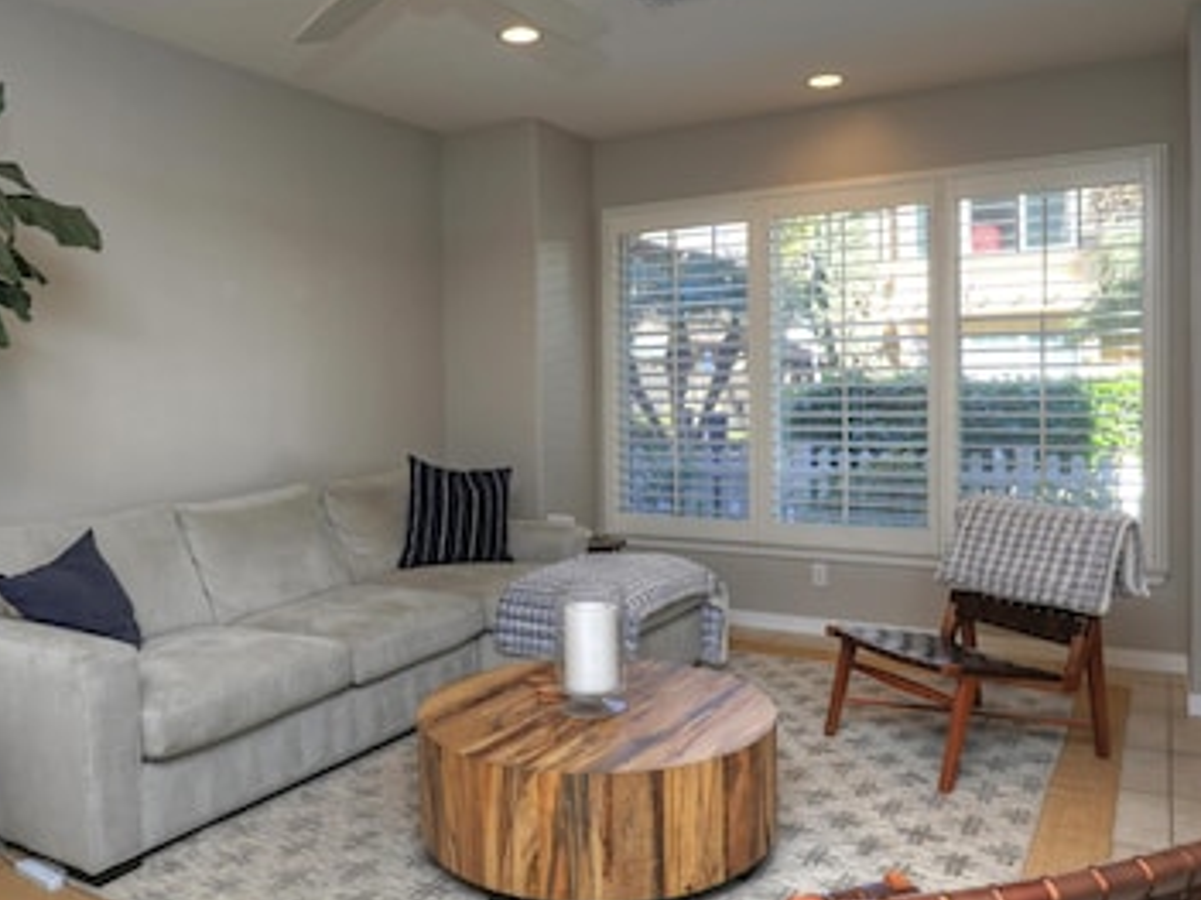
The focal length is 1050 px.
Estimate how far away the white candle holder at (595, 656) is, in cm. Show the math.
Edge pixels: (590, 598), (595, 713)
Actual span: about 31.1 cm
Span in the image = sqrt((595 - 590)^2 + (713 - 598)^2) = 115 px
Depth = focal length * actual span / span in the image = 1050 * 31.1 / 115 = 284.0 cm
